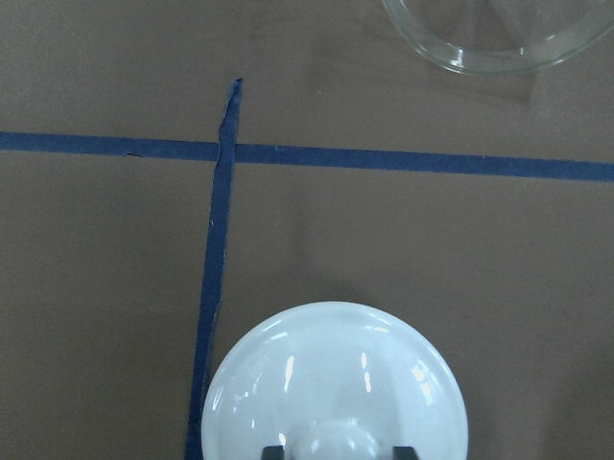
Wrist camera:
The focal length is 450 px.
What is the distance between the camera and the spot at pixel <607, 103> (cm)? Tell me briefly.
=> I'd say 22.5 cm.
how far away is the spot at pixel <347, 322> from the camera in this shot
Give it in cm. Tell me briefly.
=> The depth is 19.9 cm.
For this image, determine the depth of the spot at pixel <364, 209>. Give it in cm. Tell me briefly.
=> Around 21.9 cm.
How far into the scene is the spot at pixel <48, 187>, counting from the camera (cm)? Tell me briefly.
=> About 22.5 cm from the camera.
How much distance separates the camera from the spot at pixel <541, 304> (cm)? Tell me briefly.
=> I'd say 20.9 cm.
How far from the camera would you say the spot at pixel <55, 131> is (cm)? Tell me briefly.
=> The depth is 23.0 cm.
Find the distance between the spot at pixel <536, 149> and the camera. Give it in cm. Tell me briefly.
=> Close to 22.2 cm.
